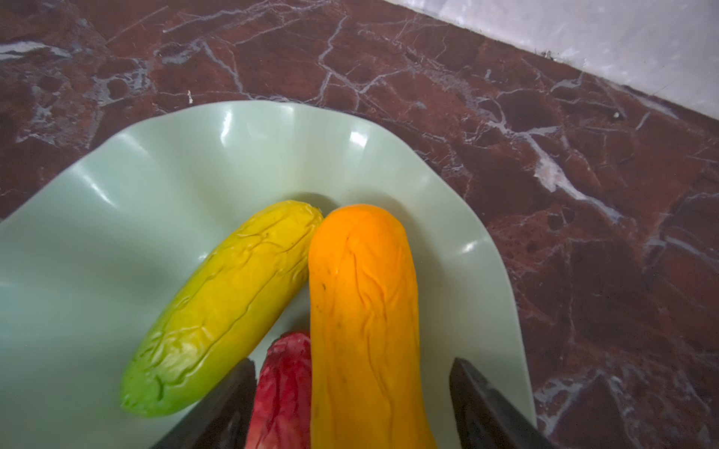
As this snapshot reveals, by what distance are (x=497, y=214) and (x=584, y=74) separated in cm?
14.8

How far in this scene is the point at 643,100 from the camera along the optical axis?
206 mm

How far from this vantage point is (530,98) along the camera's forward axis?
20.4 centimetres

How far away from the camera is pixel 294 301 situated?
0.507ft

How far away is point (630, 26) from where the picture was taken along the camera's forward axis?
20.2 centimetres

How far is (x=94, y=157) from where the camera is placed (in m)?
0.12

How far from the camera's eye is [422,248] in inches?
4.85

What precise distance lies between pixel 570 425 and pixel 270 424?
0.17 meters

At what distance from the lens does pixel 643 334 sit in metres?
0.16

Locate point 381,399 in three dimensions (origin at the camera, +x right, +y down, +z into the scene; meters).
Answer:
(0.010, 0.051, 0.080)

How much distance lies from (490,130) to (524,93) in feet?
0.15

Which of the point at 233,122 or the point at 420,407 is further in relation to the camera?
the point at 233,122

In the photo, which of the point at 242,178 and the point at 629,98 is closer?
the point at 242,178

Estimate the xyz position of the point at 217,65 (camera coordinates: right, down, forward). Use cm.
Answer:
(-10.9, -12.4, 21.0)

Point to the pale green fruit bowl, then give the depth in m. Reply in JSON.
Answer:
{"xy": [155, 186], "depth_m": 0.130}

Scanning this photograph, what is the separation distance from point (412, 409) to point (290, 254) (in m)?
0.08

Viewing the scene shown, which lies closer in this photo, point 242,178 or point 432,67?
point 242,178

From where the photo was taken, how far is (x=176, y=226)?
0.14 meters
